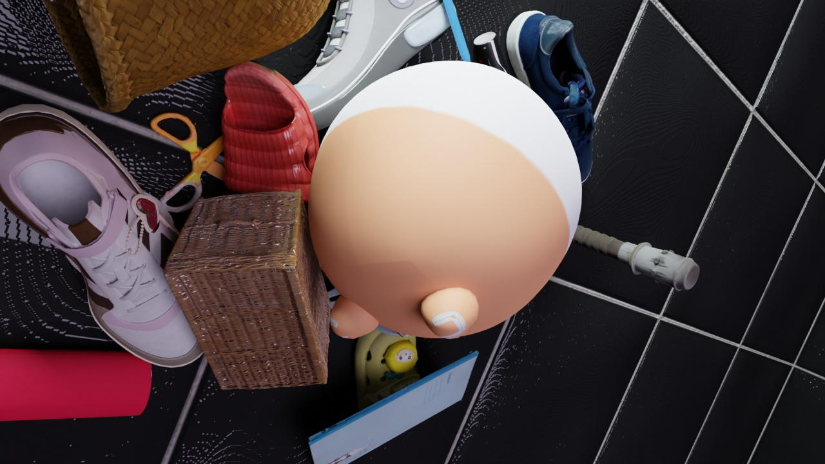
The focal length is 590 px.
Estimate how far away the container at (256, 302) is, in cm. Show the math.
Endpoints: (246, 194), (246, 388)
Real size ≈ 19.7 cm
Apparent size = 388 - 194 = 194 px
Depth = focal length * real size / apparent size = 590 * 19.7 / 194 = 59.9 cm
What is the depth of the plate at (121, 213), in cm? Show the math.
Endpoints: (63, 250), (177, 233)
Real size ≈ 11.5 cm
Apparent size = sqrt((177 - 63)^2 + (250 - 233)^2) = 115 px
Depth = focal length * real size / apparent size = 590 * 11.5 / 115 = 59.0 cm
